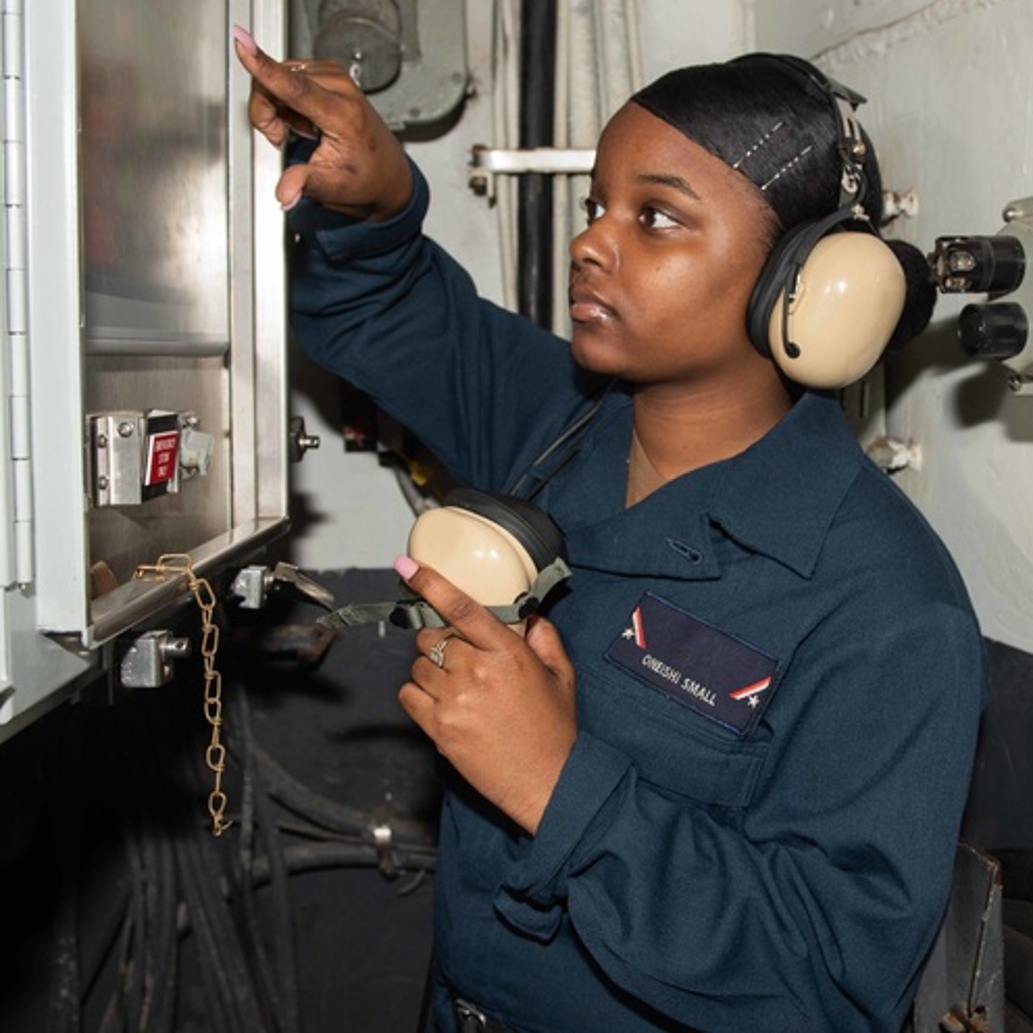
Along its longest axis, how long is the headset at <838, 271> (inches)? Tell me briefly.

8.0 inches end to end.

